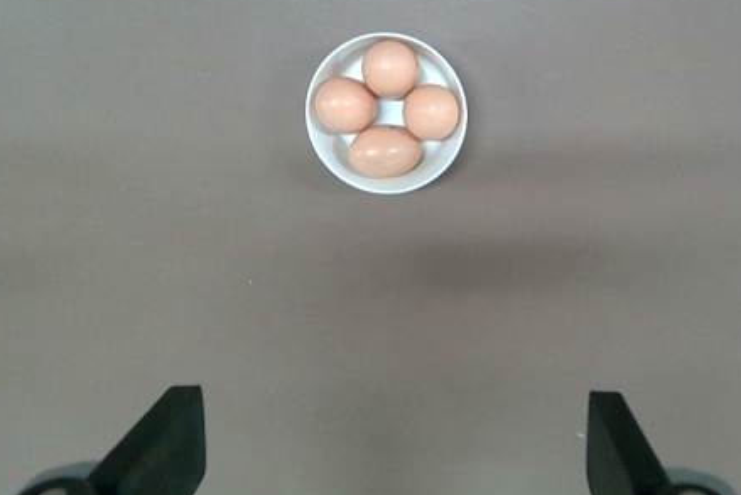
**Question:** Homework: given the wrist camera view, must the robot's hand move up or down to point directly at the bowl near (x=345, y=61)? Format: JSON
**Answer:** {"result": "up"}

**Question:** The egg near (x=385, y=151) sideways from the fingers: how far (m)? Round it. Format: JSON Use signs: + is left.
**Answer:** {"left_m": 0.03}

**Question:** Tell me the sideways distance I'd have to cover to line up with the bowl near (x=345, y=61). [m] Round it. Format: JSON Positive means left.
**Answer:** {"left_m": 0.06}

